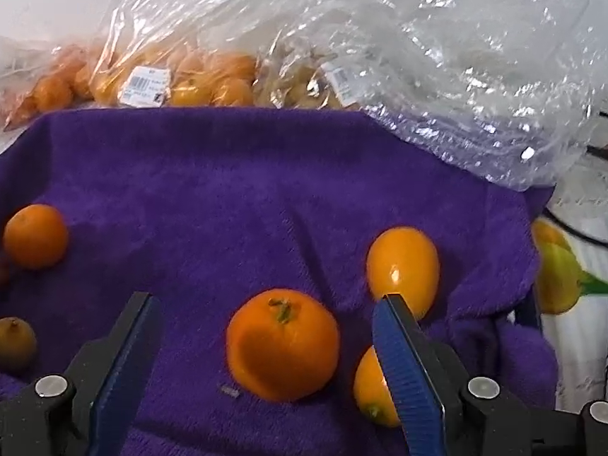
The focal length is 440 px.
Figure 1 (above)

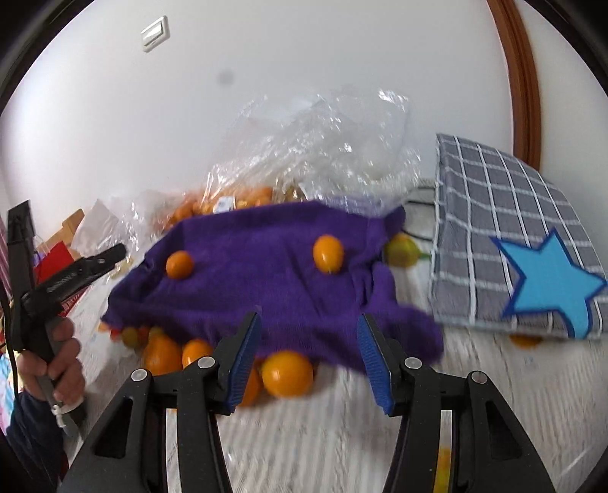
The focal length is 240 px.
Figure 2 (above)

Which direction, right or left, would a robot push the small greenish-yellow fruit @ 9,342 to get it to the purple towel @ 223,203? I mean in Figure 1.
right
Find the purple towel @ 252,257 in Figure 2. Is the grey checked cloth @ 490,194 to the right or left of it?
right
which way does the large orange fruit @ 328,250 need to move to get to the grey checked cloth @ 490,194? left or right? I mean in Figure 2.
right
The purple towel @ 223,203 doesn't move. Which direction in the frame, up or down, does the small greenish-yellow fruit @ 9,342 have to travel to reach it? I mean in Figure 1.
up
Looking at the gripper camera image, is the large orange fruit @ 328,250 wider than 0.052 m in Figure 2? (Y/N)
N
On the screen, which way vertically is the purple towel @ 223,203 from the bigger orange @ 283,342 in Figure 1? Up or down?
up
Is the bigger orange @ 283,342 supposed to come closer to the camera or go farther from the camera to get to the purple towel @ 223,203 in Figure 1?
farther
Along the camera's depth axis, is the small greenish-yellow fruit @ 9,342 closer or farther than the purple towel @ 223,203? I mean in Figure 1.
closer
